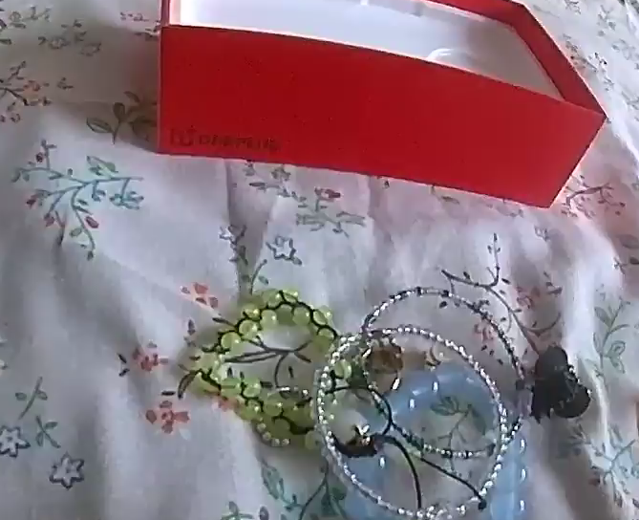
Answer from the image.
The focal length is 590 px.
Query: Need depth of the point at (304, 175) from the camera. In cm, please. Number only.
Result: 23
Query: Where along the depth axis is the point at (328, 416), counting from the camera? In cm, please. Number only.
Result: 17
Query: Estimate the distance from the camera to the point at (21, 274). In cm, please. Number only.
Result: 17
Query: Checking: how far is the point at (76, 196) from my camera right now? In cm, please. Number only.
Result: 19
Query: If I'm looking through this camera, how far away is the point at (335, 370)? In cm, please. Number only.
Result: 18
Query: closer one? the point at (615, 249) / the point at (347, 410)
Result: point at (347, 410)
Query: Can you estimate how far the point at (21, 274) is from the point at (615, 249)? In cm, please. Number only.
Result: 25
